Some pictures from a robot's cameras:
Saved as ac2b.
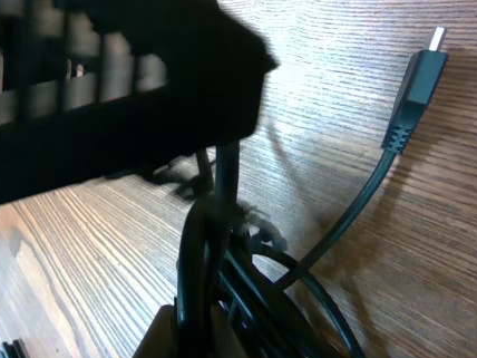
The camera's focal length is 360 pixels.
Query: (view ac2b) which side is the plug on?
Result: right
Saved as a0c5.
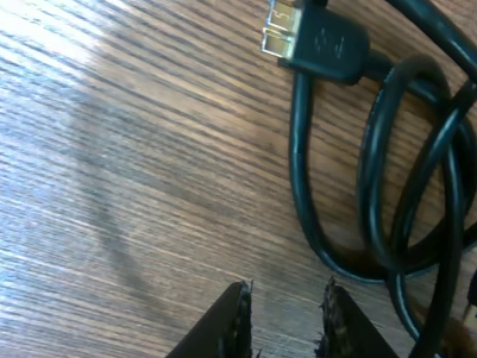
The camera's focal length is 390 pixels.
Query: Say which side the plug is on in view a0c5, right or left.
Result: right
